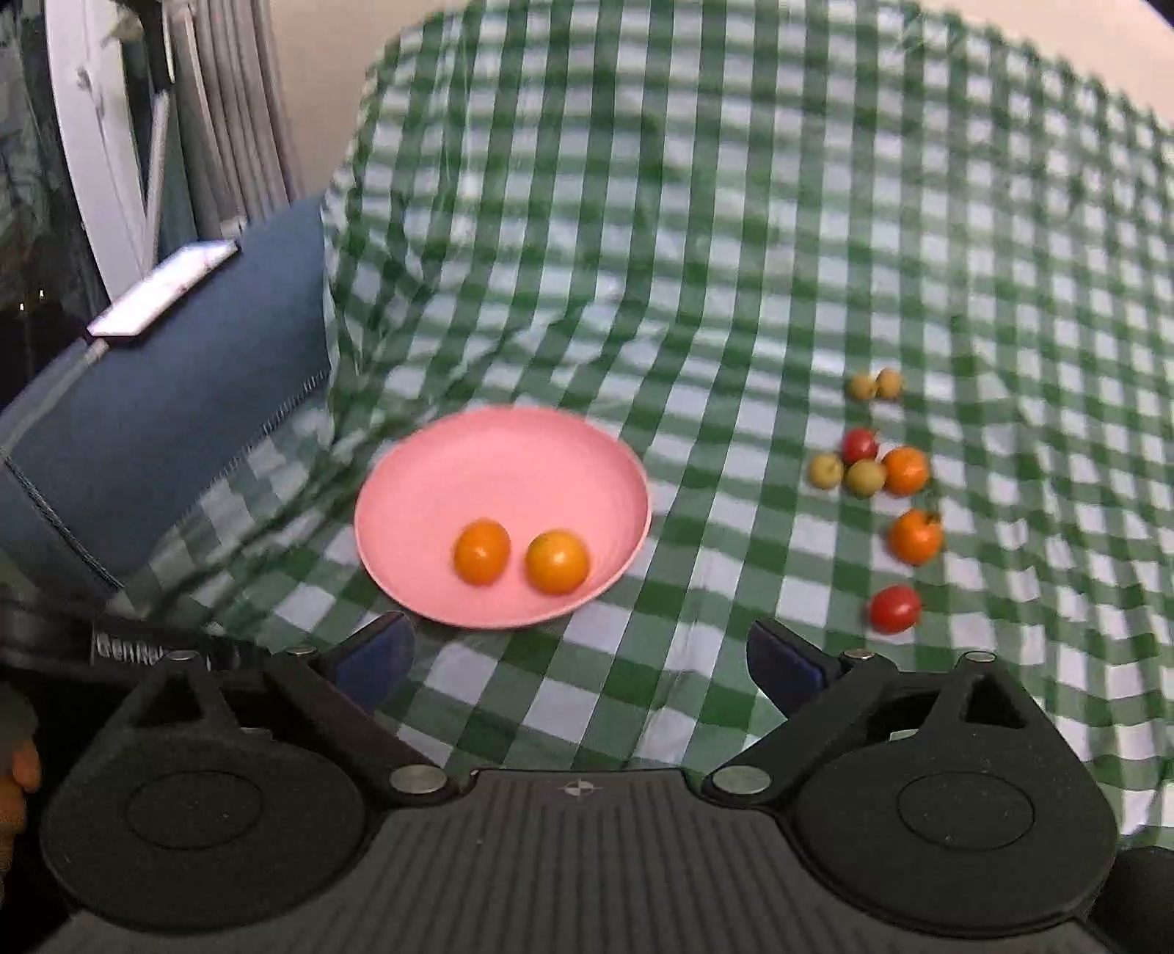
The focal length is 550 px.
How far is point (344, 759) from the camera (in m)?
0.06
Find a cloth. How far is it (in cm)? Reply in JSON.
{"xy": [658, 220], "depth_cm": 55.4}
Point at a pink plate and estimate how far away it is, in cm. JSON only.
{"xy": [527, 468], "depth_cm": 40.5}
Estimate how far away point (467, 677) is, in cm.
29.2
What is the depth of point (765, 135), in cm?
49.4
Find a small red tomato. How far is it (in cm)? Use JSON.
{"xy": [894, 607], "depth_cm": 28.8}
